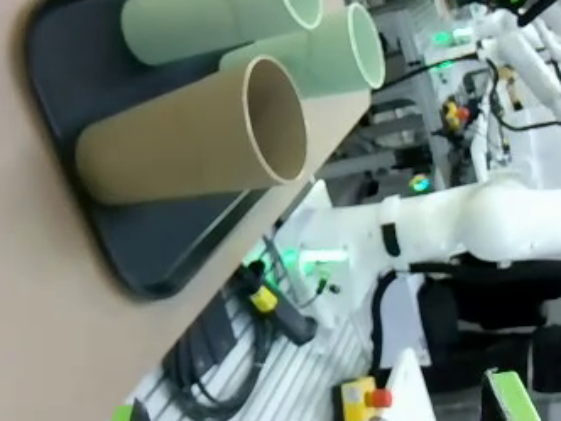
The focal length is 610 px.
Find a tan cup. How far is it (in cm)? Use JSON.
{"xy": [225, 132], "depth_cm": 35.6}
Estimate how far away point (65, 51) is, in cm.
42.1
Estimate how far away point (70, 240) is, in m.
0.412
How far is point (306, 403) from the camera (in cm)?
96.7
